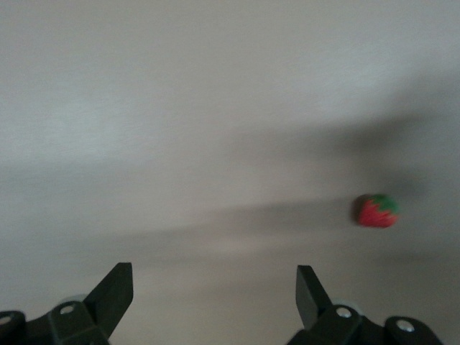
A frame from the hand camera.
Would you need to slide right to line up with the red strawberry? (Y/N)
Answer: Y
Compute the distance along the gripper's forward axis from the finger tips to the red strawberry. Measure in centimeters.
Answer: approx. 10.3 centimetres
